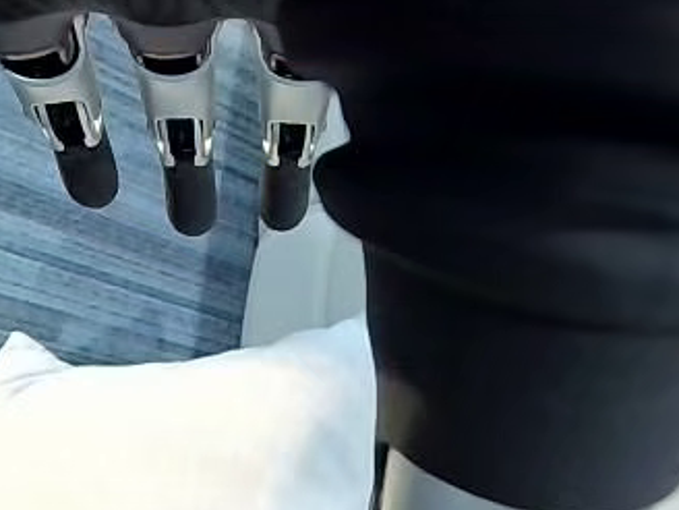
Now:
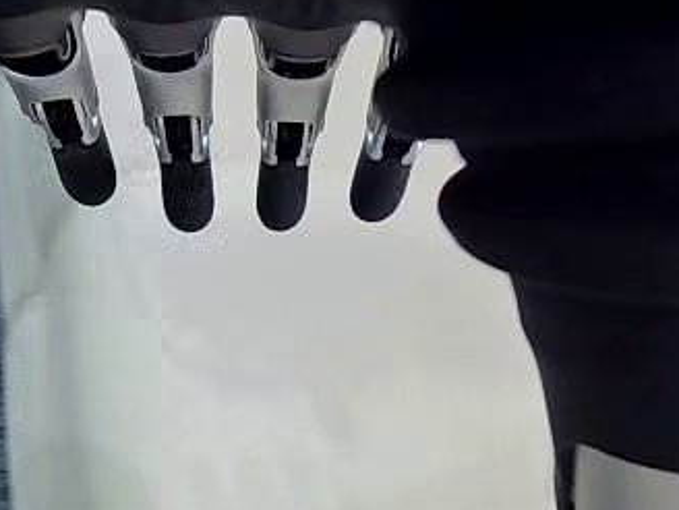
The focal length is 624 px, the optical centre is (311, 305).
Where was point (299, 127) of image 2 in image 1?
on the gripper
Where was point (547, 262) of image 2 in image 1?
on the gripper
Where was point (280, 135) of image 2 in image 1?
on the gripper
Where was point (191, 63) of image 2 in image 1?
on the gripper
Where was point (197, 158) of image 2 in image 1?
on the gripper
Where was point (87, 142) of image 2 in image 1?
on the gripper
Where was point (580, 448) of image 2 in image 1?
on the gripper
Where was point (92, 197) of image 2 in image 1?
on the gripper
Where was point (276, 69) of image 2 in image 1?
on the gripper
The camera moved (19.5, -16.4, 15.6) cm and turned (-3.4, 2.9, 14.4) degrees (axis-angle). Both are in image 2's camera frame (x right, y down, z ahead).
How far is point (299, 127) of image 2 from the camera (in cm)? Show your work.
Same point in image 1: it moves with the camera, so can't triangulate
Depth by eye ~ 15.6 cm
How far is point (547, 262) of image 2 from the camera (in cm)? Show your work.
Same point in image 1: it moves with the camera, so can't triangulate
Depth by eye ~ 6.2 cm
